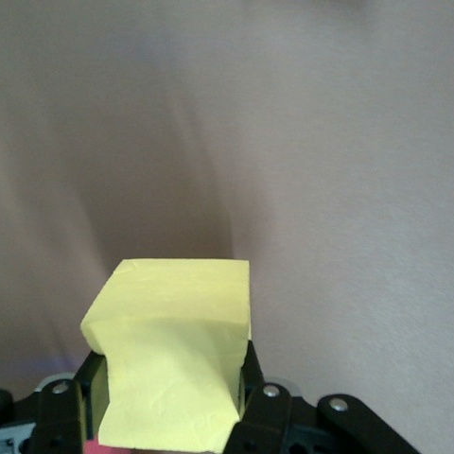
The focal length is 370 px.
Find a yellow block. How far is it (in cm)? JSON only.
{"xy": [167, 321], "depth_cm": 12.9}
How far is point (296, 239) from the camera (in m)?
0.20
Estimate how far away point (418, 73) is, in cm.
16.9
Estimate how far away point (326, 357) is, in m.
0.21
